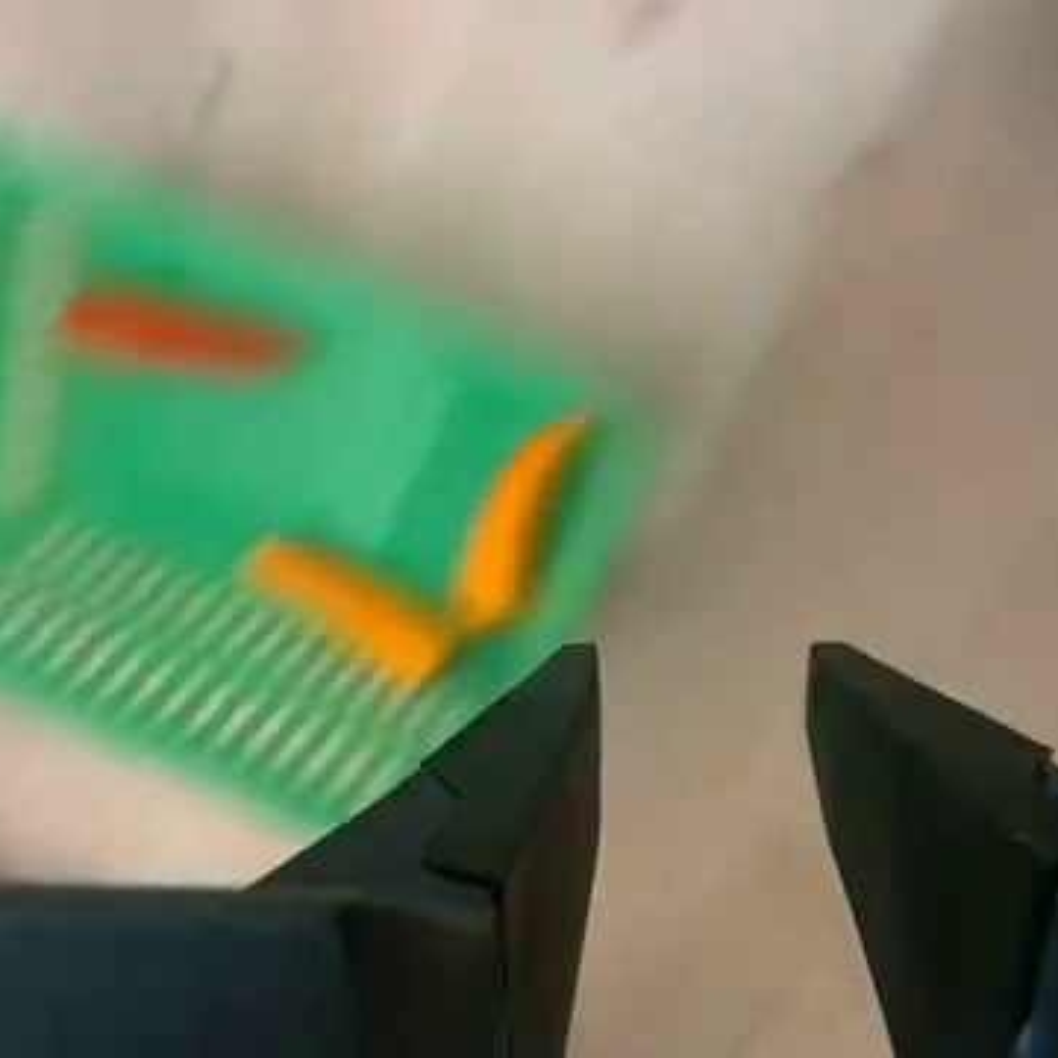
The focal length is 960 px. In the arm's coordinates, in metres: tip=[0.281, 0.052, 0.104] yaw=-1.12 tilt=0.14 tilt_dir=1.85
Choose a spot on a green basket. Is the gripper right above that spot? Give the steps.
Green basket: at (57, 489)
Going straight down, the gripper lands at: (729, 468)
Gap right in the picture: about -0.165 m
Gap up in the picture: about -0.011 m
Picture right, in the arm's axes = (cos(yaw), sin(yaw)) = (cos(-1.12), sin(-1.12)) = (0.436, -0.900)
Picture up, in the arm's axes = (-sin(yaw), cos(yaw)) = (0.900, 0.436)
Move = gap right * picture right + gap up * picture up = -0.165 * (0.436, -0.900) + (-0.011) * (0.900, 0.436) = (-0.082, 0.144) m
Goal = tip + move = (0.281, 0.052) + (-0.082, 0.144) = (0.199, 0.196) m
Distance to move = sqrt((-0.082)^2 + 0.144^2) = 0.166 m
Lined up (within 0.02 m)? 0.166 >= 0.02, so no
